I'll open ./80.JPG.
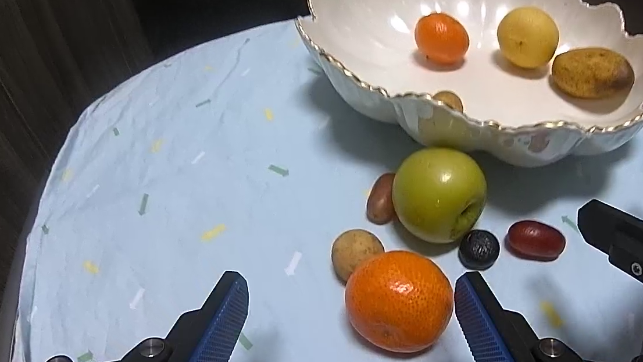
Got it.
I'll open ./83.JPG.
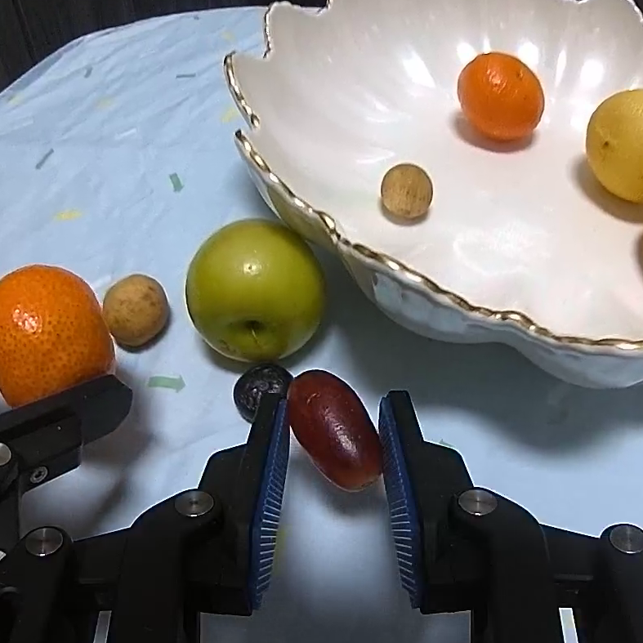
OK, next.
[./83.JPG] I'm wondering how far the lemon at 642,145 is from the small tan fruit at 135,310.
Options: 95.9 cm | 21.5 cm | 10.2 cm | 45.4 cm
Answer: 21.5 cm
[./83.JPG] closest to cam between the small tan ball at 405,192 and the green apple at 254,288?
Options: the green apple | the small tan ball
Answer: the green apple
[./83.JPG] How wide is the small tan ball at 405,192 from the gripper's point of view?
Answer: 2.1 cm
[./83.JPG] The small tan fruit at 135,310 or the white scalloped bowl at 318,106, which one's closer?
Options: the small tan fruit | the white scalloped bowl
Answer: the small tan fruit
